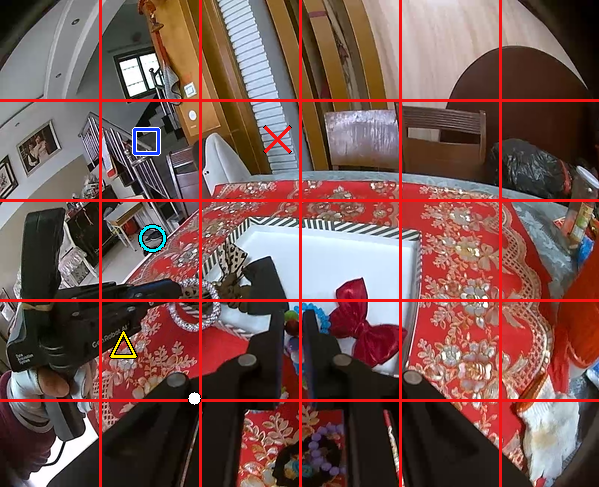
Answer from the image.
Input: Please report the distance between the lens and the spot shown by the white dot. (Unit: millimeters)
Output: Approximately 62 mm.
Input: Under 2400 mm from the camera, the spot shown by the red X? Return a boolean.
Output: True
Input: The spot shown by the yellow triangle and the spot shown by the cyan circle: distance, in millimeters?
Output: Approximately 2522 mm.
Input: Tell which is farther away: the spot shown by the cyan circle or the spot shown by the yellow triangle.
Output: The spot shown by the cyan circle.
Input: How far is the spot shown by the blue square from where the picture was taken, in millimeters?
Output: Approximately 2751 mm.
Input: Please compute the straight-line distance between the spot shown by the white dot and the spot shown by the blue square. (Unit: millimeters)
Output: Approximately 3941 mm.
